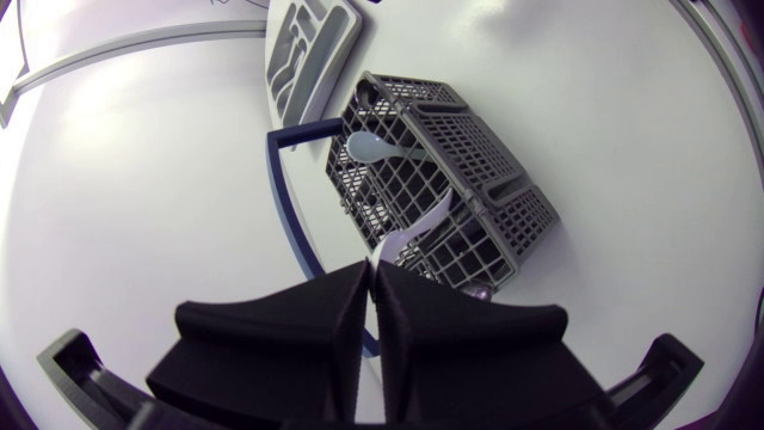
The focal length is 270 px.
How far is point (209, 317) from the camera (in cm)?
3.6
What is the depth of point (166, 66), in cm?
82.6
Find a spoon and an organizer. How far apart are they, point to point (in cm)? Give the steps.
Spoon: pixel (370, 149), depth ≈ 20.5 cm
Organizer: pixel (412, 111), depth ≈ 22.5 cm
Offset in the image plane ≈ 5.2 cm
Depth offset = 22.5 - 20.5 = 2.0 cm
Total distance = √(offset in the image plane² + depth offset²) = √(5.2² + 2.0²) = 5.6 cm
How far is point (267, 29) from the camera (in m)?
0.794
